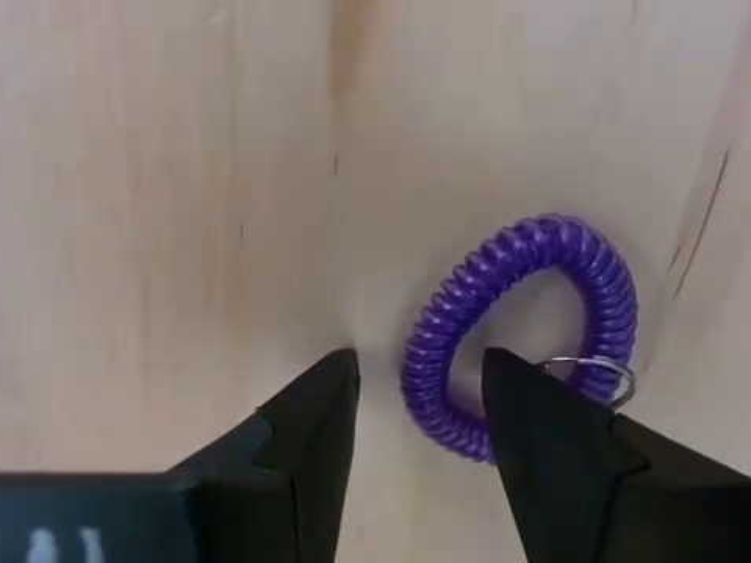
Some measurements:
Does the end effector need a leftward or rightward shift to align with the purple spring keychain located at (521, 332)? Right
